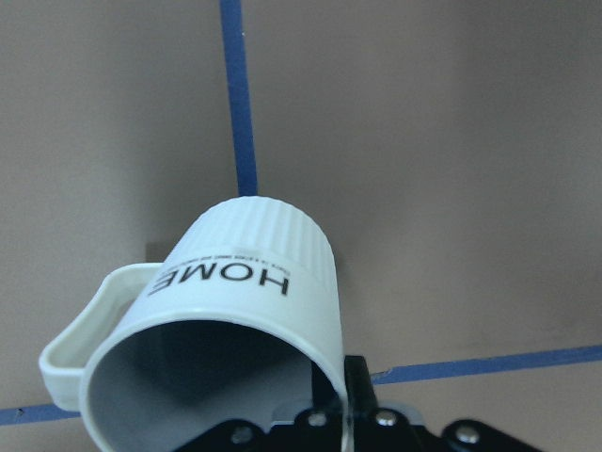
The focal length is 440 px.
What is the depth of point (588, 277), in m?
0.24
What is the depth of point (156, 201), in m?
0.22
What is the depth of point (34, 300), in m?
0.23
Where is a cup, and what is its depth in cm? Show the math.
Pixel: (134, 379)
Opposite edges: (40, 357), (336, 297)
Size in pixels = √((336 - 40)² + (357 - 297)²) = 302 px
Physical size ≈ 11.0 cm
Depth = focal length · physical size / size in pixels = 440 · 11.0 / 302 = 16.0 cm
